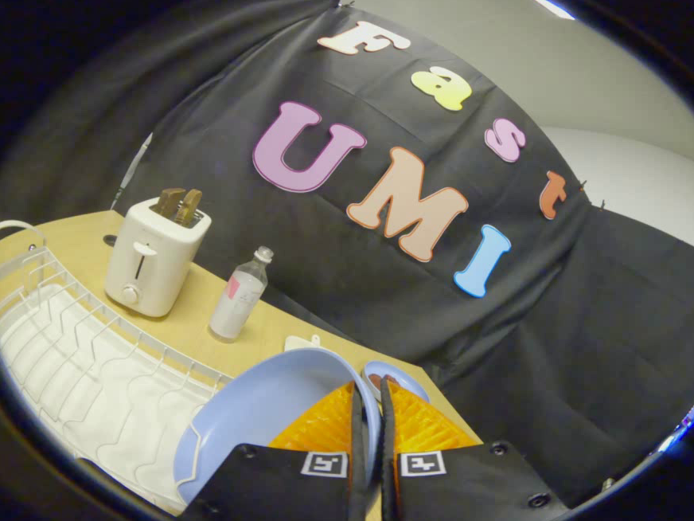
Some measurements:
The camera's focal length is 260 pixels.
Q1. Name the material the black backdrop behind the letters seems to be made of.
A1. Fabric

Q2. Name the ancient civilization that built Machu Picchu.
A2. The Inca

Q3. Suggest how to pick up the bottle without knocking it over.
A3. Grip it gently around the middle

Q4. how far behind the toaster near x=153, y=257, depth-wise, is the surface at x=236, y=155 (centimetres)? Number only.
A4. 37.8

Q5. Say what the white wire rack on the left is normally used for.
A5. Drying washed dishes

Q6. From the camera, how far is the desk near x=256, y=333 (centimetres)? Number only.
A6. 48.9

